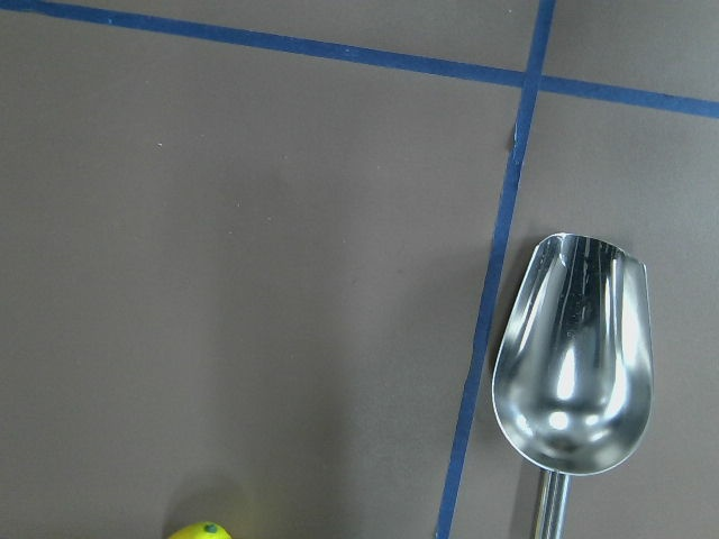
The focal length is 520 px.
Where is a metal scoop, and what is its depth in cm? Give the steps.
Position in the image: (573, 371)
Endpoints: (492, 386), (652, 386)
Size in pixels = 652 - 492 = 160 px
Actual size ≈ 9.8 cm
Depth = focal length * actual size / size in pixels = 520 * 9.8 / 160 = 31.9 cm
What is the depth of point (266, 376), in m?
0.368
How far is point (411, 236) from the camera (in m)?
0.353
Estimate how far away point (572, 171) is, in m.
0.342
